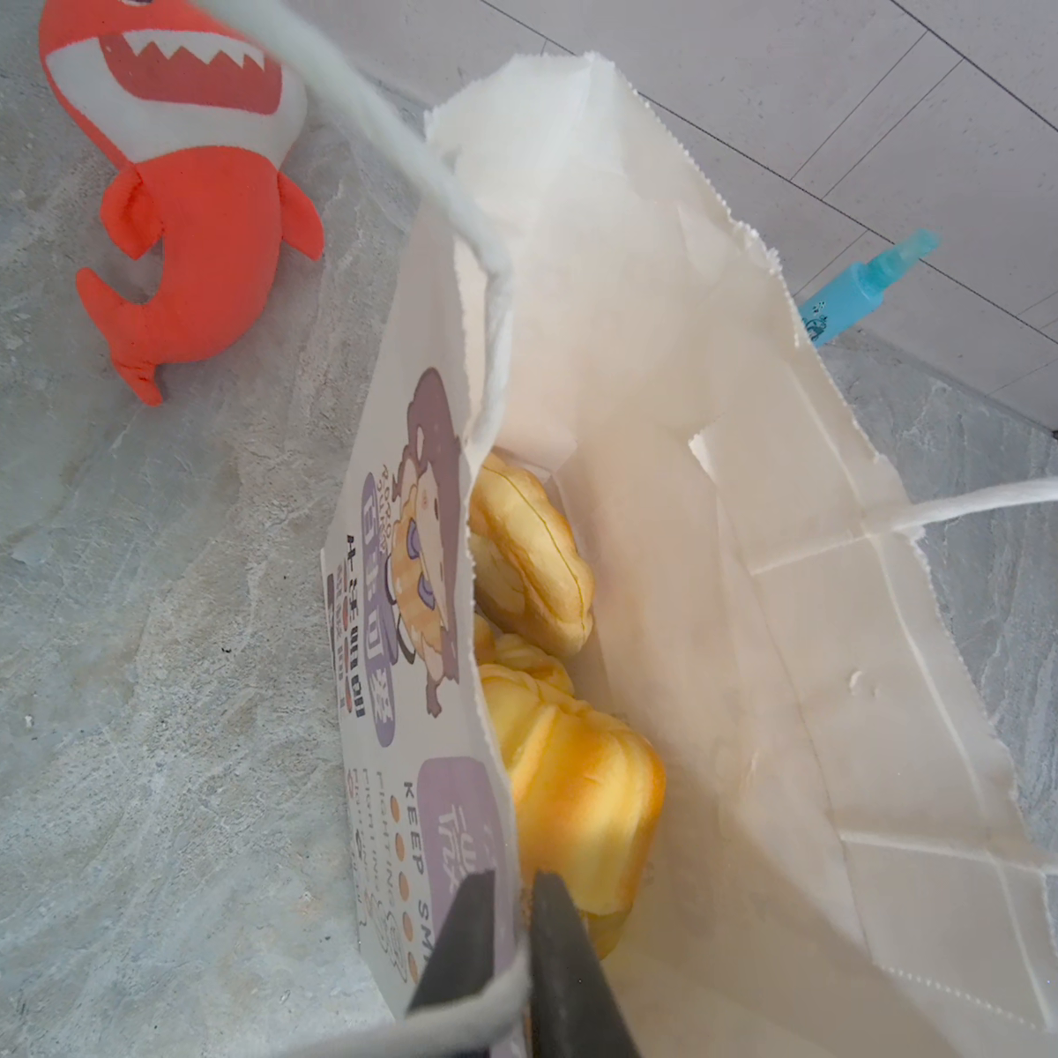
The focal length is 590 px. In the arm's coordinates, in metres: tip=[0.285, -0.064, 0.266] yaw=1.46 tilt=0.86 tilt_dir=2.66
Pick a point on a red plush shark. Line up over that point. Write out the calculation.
Red plush shark: at (189, 210)
Where the gripper would land: (324, 804)
Error right in the picture ≈ -0.099 m
Error up in the picture ≈ 0.278 m
Picture right, in the arm's axes = (cos(yaw), sin(yaw)) = (cos(1.46), sin(1.46)) = (0.111, 0.994)
Picture up, in the arm's axes = (-sin(yaw), cos(yaw)) = (-0.994, 0.111)
Move = error right · picture right + error up · picture up = -0.099 · (0.111, 0.994) + 0.278 · (-0.994, 0.111) = (-0.287, -0.068) m
New position = tip + move = (0.285, -0.064) + (-0.287, -0.068) = (-0.002, -0.132) m
Distance to move = √((-0.287)² + (-0.068)²) = 0.295 m
Lined up to begin with (within 0.02 m)? 0.295 ≥ 0.02, so no
